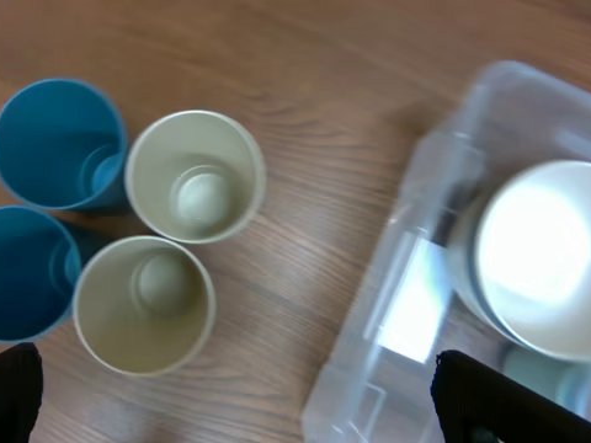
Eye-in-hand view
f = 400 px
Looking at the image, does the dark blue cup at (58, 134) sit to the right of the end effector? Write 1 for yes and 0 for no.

0

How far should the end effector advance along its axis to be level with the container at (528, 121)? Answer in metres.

0.290 metres.

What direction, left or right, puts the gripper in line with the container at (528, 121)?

Right.

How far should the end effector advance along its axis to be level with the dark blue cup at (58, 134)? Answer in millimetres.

264 millimetres.

